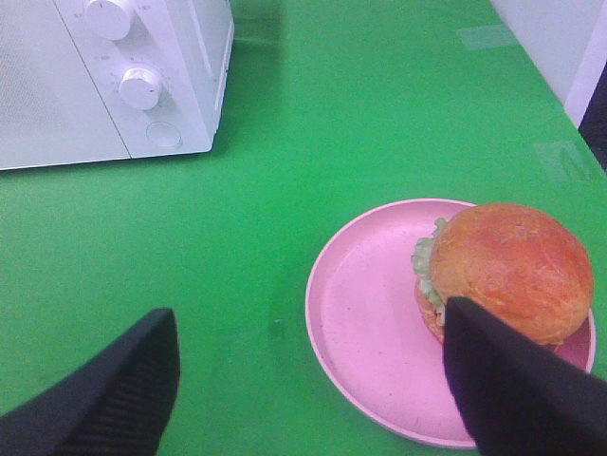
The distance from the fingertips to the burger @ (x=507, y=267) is 20.8 cm.
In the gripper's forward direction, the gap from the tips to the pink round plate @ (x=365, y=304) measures 23.7 cm.
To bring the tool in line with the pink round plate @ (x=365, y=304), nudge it right.
